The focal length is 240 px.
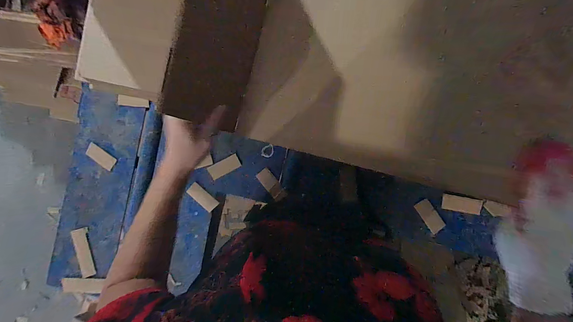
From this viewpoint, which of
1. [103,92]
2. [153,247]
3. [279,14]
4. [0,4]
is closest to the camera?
[153,247]

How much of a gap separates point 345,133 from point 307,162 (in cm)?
11.1

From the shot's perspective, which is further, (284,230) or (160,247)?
(160,247)

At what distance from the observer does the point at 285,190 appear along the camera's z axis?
0.598 metres

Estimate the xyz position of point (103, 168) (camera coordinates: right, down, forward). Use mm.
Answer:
(-481, 19, 640)

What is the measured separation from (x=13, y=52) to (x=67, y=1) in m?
0.605

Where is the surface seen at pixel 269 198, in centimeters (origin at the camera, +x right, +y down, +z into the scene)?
(-4.3, 9.3, 60.6)

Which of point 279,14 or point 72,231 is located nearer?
point 279,14

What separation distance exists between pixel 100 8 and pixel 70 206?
0.480 metres

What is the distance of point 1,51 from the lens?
3.871 ft

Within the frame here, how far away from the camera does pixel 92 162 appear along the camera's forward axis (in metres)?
0.634

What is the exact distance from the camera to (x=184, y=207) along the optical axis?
61.7cm

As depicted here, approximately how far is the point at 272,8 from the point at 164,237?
387 millimetres

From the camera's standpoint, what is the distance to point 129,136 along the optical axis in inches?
25.50

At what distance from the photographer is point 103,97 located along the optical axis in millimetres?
607

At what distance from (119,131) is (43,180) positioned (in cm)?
145.6

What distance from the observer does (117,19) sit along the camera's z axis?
50.1 centimetres

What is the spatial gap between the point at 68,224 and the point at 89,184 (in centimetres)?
11.0

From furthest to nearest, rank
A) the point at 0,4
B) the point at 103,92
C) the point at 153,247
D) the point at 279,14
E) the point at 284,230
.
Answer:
the point at 0,4
the point at 103,92
the point at 279,14
the point at 153,247
the point at 284,230

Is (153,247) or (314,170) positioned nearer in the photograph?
(153,247)

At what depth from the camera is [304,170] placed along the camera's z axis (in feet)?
1.926

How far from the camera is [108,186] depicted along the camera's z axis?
64.8 cm

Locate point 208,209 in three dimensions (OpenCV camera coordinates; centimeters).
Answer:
(-19.9, 12.4, 62.1)
